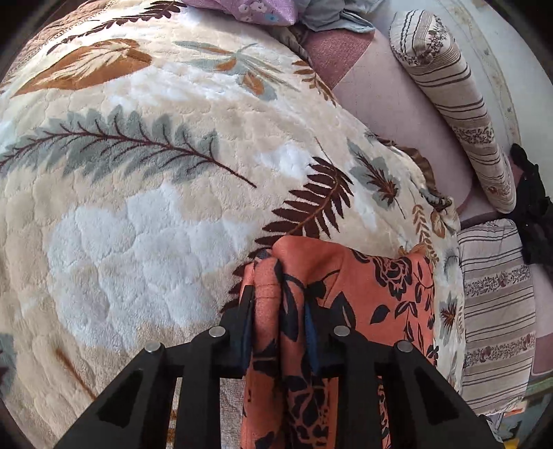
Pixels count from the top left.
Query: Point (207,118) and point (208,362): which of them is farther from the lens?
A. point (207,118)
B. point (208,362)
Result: A
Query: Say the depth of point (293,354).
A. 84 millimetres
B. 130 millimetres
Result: A
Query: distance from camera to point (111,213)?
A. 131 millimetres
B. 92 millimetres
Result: B
